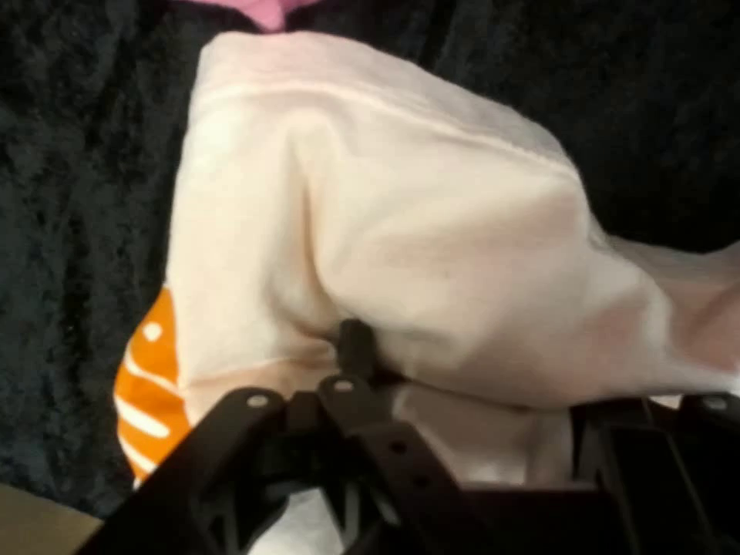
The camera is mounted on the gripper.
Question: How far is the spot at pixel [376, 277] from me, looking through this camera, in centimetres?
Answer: 13.9

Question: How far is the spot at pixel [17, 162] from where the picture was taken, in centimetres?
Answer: 17.0

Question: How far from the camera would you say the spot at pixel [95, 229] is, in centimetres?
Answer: 17.8

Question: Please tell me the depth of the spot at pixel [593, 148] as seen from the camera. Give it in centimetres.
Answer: 16.6

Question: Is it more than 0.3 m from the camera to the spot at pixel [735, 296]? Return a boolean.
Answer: False

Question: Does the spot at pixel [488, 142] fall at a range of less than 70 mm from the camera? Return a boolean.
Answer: False

